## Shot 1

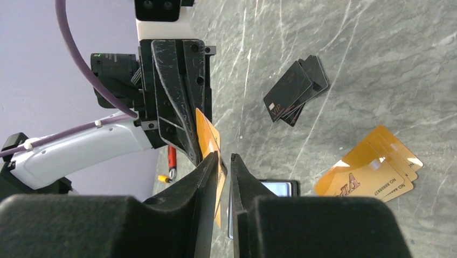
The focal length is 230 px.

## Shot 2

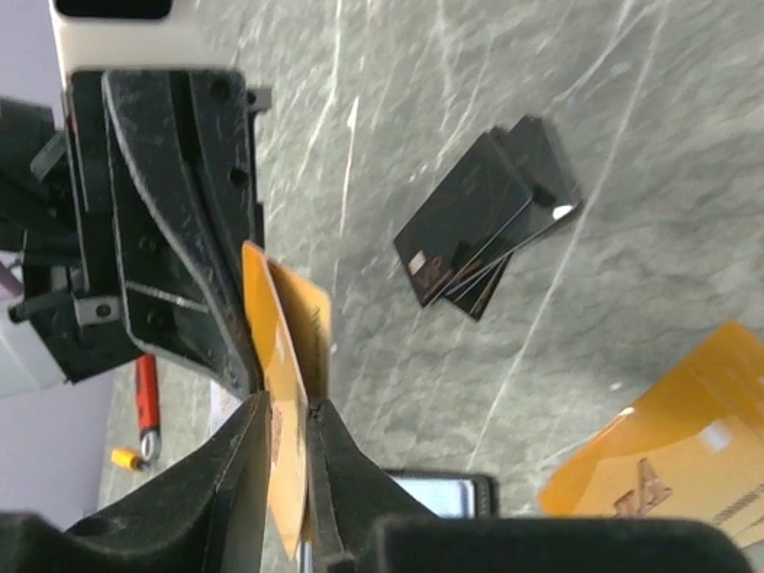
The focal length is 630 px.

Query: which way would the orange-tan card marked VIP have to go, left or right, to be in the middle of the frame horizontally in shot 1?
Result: left
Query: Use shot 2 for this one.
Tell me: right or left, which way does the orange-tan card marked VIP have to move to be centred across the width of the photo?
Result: right
